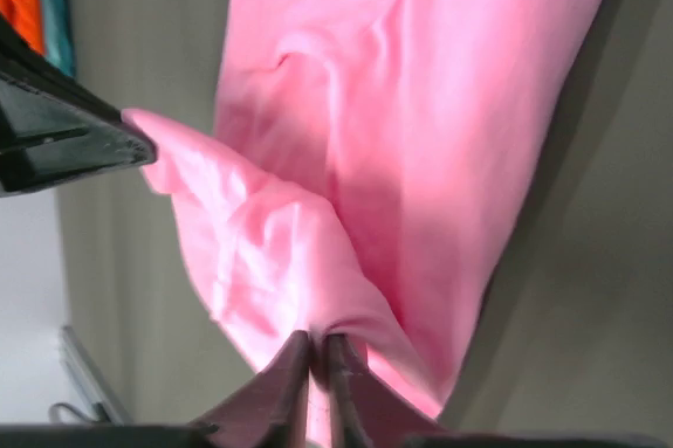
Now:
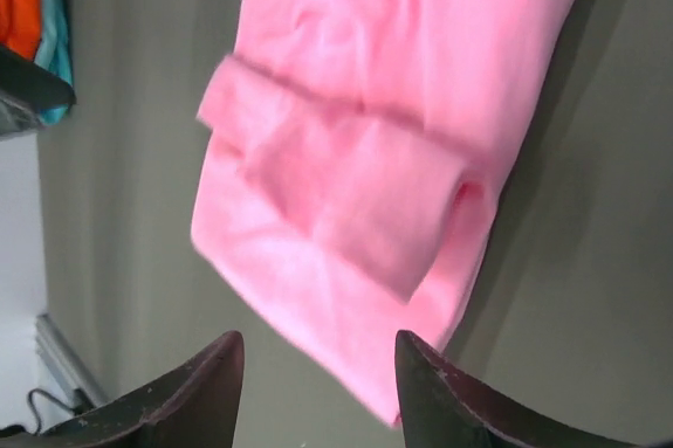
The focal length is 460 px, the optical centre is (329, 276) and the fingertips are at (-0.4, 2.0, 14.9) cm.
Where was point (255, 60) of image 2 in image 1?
[240, 98]
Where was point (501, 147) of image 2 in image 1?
[487, 230]
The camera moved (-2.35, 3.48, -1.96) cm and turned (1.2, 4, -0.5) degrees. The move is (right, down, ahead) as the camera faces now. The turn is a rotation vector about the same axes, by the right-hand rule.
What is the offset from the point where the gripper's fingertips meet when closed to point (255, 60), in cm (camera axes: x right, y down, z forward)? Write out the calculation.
Same point in image 1: (240, 98)
Lens distortion: small
Without the rotation = (240, 98) rotated by (-1.2, -4, 0.5) degrees = (209, 105)
Shift in x = 209 - 255 = -46 px
Pixels from centre = 209 - 329 = -120 px
Depth = (focal length * move right - pixels from centre * move ahead) / shift = (460 * (-2.35) - (-120) * (-1.96)) / (-46) = (-1081 - 235.2) / (-46) = -1316.2 / (-46) = 28.6 cm
Right of the camera = (x - centre x) * depth / focal length = (255 - 329) * 28.6 / 460 = -4.6 cm
Down from the camera = (y - centre y) * depth / focal length = (60 - 276) * 28.6 / 460 = -13.4 cm
From the fingertips = (right, down, depth) - fingertips = (-4.6, -13.4, 28.6) - (-0.4, 2.0, 14.9) = (-4.2, -15.4, 13.7) cm
Between the fingers? no
